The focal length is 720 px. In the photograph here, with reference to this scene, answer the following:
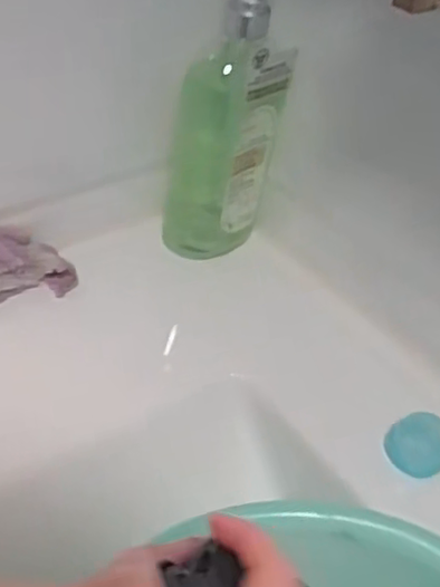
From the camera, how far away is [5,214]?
0.608m

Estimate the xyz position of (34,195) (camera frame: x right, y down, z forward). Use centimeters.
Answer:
(-16.6, -8.8, 62.4)

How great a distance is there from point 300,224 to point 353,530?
0.289 metres

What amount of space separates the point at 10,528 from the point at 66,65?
37.8 cm

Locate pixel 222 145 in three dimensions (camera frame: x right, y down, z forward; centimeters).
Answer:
(0.2, -12.9, 62.4)

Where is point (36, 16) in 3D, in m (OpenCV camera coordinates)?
(-0.144, -0.218, 0.542)

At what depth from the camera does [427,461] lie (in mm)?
537

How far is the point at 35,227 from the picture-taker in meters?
0.635

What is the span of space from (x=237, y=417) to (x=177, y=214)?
0.708 ft

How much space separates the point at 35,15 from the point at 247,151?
210 mm

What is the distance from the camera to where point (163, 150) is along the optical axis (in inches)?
26.13

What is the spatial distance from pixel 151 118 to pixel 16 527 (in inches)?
14.47

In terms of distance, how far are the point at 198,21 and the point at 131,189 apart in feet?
0.528

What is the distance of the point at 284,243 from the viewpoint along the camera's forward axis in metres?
0.686

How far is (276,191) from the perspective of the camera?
67.7cm

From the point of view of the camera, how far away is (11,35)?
539 millimetres

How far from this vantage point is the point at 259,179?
26.04 inches

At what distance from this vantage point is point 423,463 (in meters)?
0.538
